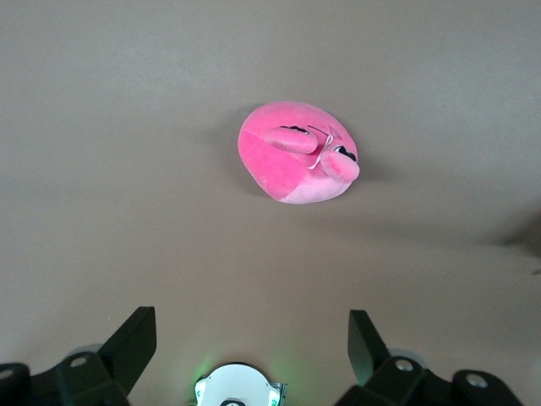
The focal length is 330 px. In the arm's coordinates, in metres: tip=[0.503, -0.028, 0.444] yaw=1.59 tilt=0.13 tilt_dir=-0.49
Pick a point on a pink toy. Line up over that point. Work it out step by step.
Pink toy: pixel (297, 151)
Where the gripper would land: (280, 202)
Offset right in the picture ~ 0.026 m
Offset up in the picture ~ 0.080 m
Picture right, in the arm's axes = (cos(yaw), sin(yaw)) = (cos(1.59), sin(1.59)) = (-0.019, 1.000)
Picture up, in the arm's axes = (-sin(yaw), cos(yaw)) = (-1.000, -0.019)
Move = offset right * picture right + offset up * picture up = 0.026 * (-0.019, 1.000) + 0.080 * (-1.000, -0.019) = (-0.080, 0.024) m
New position = tip + move = (0.503, -0.028) + (-0.080, 0.024) = (0.423, -0.004) m
Distance to move = sqrt((-0.080)**2 + 0.024**2) = 0.084 m
Lined up to begin with (within 0.02 m)? 0.084 >= 0.02, so no
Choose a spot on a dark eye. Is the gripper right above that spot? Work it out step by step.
Dark eye: pixel (341, 148)
Where the gripper would land: (280, 202)
Offset right in the picture ~ 0.080 m
Offset up in the picture ~ 0.081 m
Picture right, in the arm's axes = (cos(yaw), sin(yaw)) = (cos(1.59), sin(1.59)) = (-0.019, 1.000)
Picture up, in the arm's axes = (-sin(yaw), cos(yaw)) = (-1.000, -0.019)
Move = offset right * picture right + offset up * picture up = 0.080 * (-0.019, 1.000) + 0.081 * (-1.000, -0.019) = (-0.083, 0.078) m
New position = tip + move = (0.503, -0.028) + (-0.083, 0.078) = (0.420, 0.050) m
Distance to move = sqrt((-0.083)**2 + 0.078**2) = 0.114 m
Lined up (within 0.02 m)? 0.114 >= 0.02, so no
